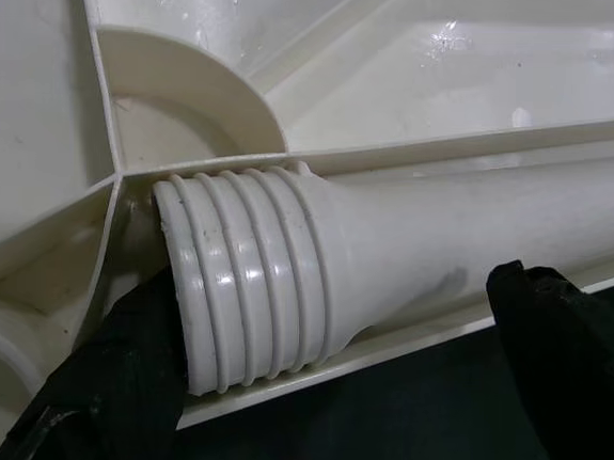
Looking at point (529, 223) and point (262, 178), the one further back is point (529, 223).
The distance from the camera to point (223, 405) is 8.5 centimetres.
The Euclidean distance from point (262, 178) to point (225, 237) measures 1.6 centimetres.
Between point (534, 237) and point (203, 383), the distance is 9.7 centimetres.
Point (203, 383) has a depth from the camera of 7.9 centimetres.
